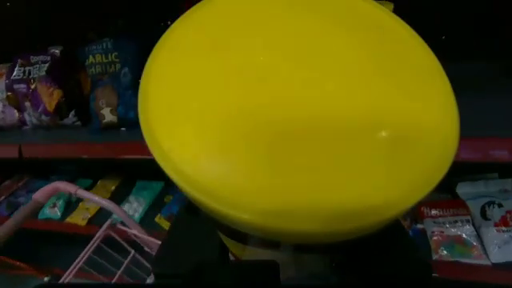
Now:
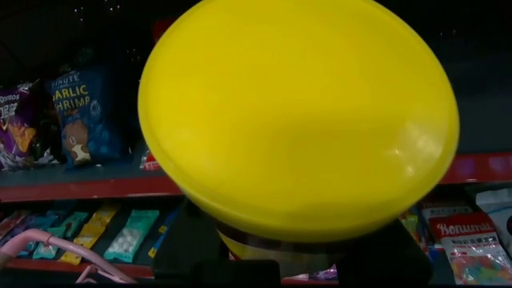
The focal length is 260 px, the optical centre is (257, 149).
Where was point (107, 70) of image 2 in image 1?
[138, 40]
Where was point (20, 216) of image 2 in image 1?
[22, 179]
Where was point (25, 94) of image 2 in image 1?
[55, 56]
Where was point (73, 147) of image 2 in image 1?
[101, 110]
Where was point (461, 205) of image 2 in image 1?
[443, 191]
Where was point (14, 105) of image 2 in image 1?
[45, 65]
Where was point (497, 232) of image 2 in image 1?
[471, 216]
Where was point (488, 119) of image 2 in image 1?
[475, 110]
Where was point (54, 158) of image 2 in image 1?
[78, 120]
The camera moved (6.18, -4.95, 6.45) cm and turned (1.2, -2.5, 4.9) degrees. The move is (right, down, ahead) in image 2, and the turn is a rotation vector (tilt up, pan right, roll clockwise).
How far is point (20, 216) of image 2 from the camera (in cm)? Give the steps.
Same point in image 1: (22, 179)
Lens distortion: too large to triangulate
Depth: about 117.1 cm
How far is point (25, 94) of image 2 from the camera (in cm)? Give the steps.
Same point in image 1: (55, 56)
Lens distortion: too large to triangulate
Depth: about 68.5 cm
